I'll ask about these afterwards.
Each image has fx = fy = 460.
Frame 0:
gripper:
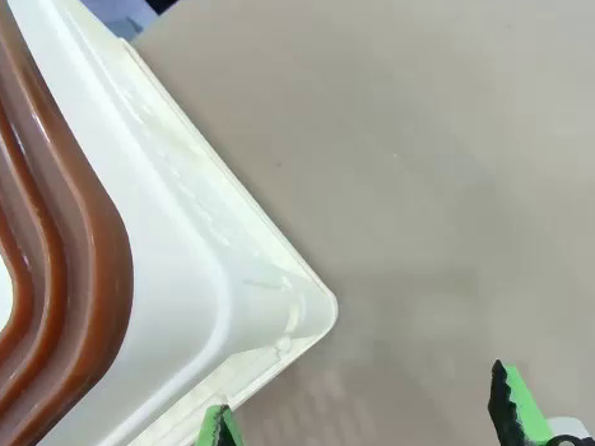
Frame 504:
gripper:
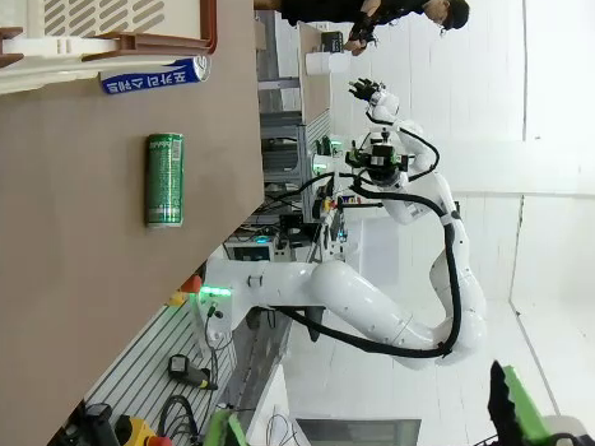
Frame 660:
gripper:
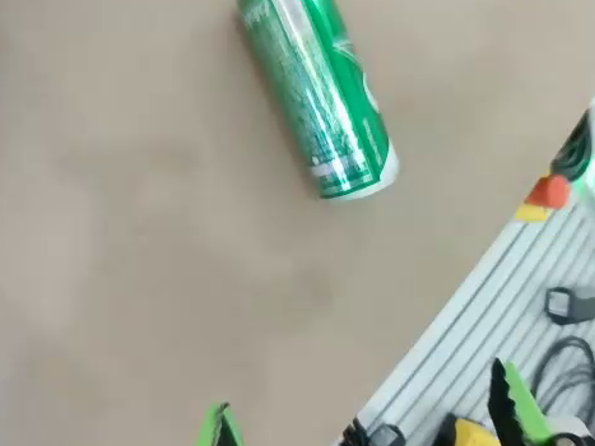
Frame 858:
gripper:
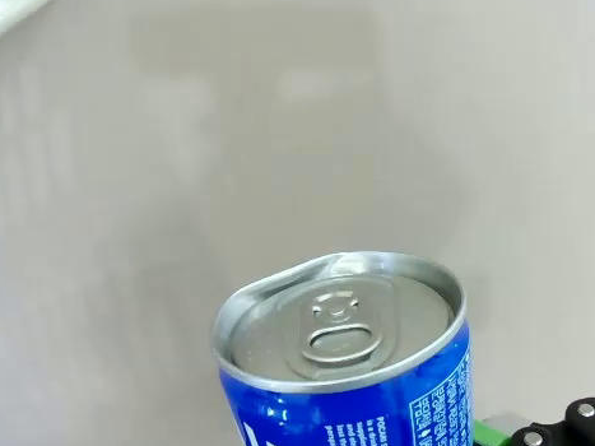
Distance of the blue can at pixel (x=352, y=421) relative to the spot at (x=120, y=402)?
approximately 5.5 in
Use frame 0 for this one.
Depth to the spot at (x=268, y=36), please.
approximately 11.5 in
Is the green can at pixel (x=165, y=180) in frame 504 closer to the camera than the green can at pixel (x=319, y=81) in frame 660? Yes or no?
no
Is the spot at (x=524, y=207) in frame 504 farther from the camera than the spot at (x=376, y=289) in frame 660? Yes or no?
yes
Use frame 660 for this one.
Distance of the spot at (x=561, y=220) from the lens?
approximately 22.8 in
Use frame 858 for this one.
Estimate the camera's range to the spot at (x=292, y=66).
approximately 5.7 in
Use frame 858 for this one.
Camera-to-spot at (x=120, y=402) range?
approximately 7.0 in
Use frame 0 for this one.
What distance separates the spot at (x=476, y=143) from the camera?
approximately 9.7 in
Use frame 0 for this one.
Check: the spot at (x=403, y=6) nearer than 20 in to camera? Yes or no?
yes
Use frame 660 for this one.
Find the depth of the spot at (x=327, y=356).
approximately 12.1 in
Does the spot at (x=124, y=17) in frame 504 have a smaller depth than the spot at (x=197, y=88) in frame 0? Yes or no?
no
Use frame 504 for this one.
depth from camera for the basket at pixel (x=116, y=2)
approximately 14.2 in
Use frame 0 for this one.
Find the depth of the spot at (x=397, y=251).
approximately 9.7 in
